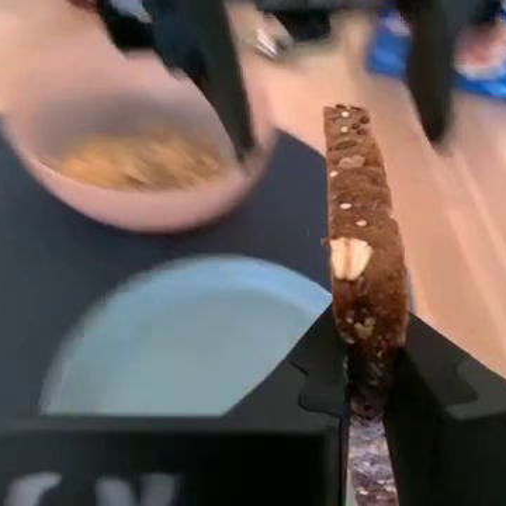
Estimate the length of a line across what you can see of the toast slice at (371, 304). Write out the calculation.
True size ≈ 1.4 cm
Endpoints: (333, 307), (408, 302)
Apparent size = √((408 − 333)² + (307 − 302)²) = 75 px
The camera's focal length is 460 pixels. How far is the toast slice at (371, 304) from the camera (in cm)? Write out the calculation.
Distance from the camera = focal length × true size ÷ apparent size = 460 × 1.4 ÷ 75 = 8.6 cm
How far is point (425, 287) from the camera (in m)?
0.34
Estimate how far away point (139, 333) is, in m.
0.27
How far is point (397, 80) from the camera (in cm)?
50.6
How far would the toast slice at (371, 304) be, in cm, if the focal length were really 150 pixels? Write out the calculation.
Distance from the camera = focal length × true size ÷ apparent size = 150 × 1.4 ÷ 75 = 2.8 cm
